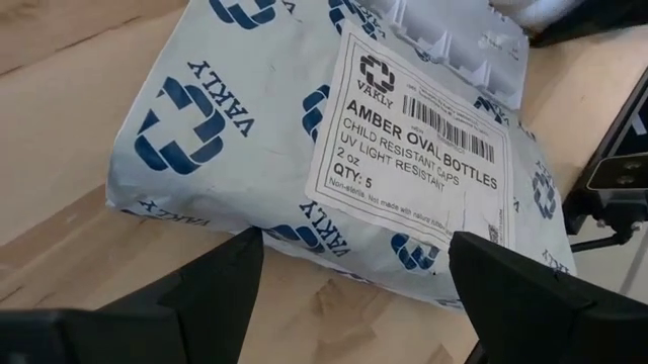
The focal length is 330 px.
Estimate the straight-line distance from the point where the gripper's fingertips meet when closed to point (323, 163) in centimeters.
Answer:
2.9

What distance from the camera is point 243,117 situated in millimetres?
100

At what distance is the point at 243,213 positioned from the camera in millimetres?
100

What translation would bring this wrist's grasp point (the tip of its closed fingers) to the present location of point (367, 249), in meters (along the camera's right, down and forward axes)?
(0.004, 0.003, 0.007)

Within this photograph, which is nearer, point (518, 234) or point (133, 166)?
point (133, 166)

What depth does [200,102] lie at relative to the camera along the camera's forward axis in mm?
95

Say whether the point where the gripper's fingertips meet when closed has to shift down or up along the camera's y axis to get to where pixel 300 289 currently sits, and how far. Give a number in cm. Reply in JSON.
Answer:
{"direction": "down", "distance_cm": 2.8}

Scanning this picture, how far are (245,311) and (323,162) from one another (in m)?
0.052

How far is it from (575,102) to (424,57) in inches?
7.80

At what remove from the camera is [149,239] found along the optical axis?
0.401ft

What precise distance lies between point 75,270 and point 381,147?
0.116m

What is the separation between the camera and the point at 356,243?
114 millimetres

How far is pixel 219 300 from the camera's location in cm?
7.3

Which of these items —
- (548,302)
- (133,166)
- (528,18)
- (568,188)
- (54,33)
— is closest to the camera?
(548,302)

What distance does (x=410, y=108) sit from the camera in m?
0.139

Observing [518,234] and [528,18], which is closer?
[518,234]

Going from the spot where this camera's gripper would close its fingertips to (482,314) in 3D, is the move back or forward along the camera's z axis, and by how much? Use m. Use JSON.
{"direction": "back", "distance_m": 0.023}

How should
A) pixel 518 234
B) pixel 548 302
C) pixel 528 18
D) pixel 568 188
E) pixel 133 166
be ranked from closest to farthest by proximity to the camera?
pixel 548 302 < pixel 133 166 < pixel 518 234 < pixel 528 18 < pixel 568 188

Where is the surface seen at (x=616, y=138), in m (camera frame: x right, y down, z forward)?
(0.261, -0.043, 0.293)

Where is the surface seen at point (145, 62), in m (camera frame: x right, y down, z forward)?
(-0.070, -0.048, 0.126)

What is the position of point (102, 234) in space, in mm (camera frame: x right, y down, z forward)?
(-80, 17, 116)

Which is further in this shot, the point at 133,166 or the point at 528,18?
the point at 528,18

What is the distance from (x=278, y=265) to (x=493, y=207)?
0.333ft

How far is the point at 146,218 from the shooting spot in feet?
0.401

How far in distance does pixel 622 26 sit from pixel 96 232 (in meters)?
0.293

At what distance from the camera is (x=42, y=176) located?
10.9 cm

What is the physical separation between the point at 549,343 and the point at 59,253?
142mm
